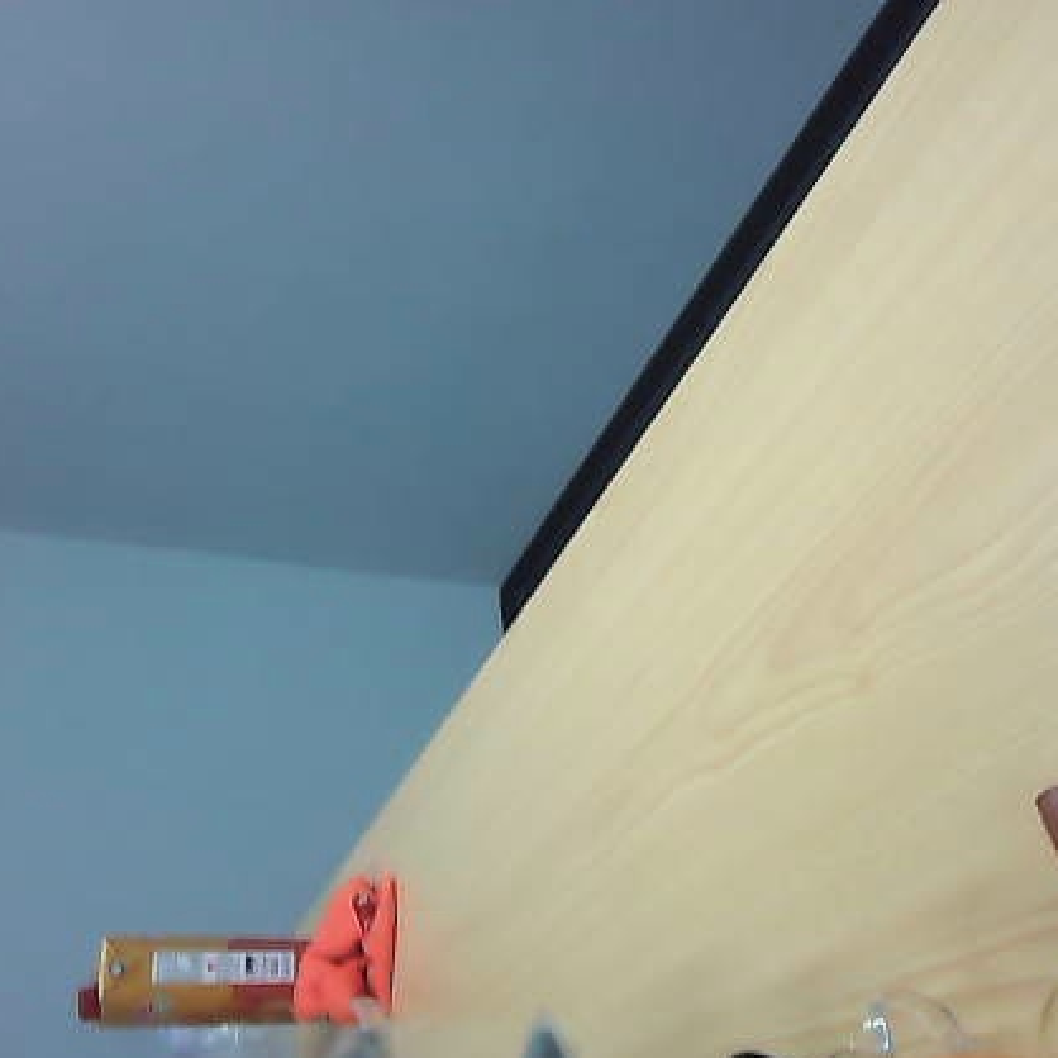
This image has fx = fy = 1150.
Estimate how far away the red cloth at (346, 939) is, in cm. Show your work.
Physical size ≈ 12.2 cm
Opposite edges: (341, 1021), (350, 880)
Size in the image = √((350 - 341)² + (1021 - 880)²) = 141 px
Depth = focal length · physical size / size in the image = 1150 · 12.2 / 141 = 99.5 cm
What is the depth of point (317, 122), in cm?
161.1
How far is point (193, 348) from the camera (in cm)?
191.9
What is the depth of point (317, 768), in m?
2.288
